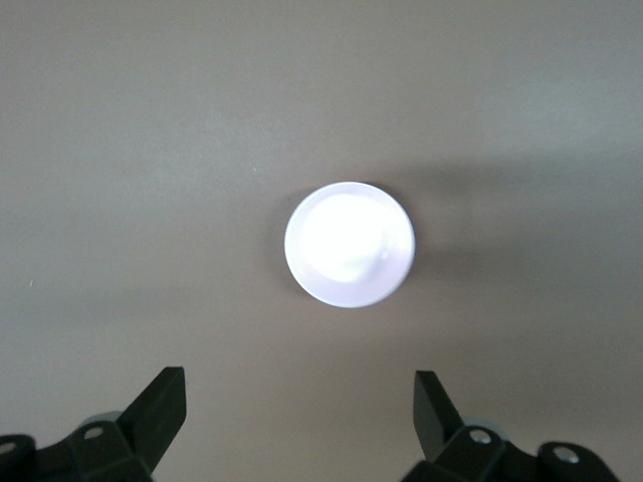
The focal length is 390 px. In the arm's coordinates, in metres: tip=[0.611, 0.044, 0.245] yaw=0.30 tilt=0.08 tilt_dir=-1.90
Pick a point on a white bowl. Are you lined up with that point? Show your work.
White bowl: pixel (349, 243)
Going straight down, the gripper lands at: (325, 273)
Error right in the picture ≈ 0.023 m
Error up in the picture ≈ 0.028 m
Picture right, in the arm's axes = (cos(yaw), sin(yaw)) = (cos(0.30), sin(0.30)) = (0.955, 0.296)
Picture up, in the arm's axes = (-sin(yaw), cos(yaw)) = (-0.296, 0.955)
Move = error right × picture right + error up × picture up = 0.023 × (0.955, 0.296) + 0.028 × (-0.296, 0.955) = (0.014, 0.034) m
New position = tip + move = (0.611, 0.044) + (0.014, 0.034) = (0.625, 0.078) m
Distance to move = √(0.014² + 0.034²) = 0.037 m
Lined up (within 0.02 m)? 0.037 ≥ 0.02, so no
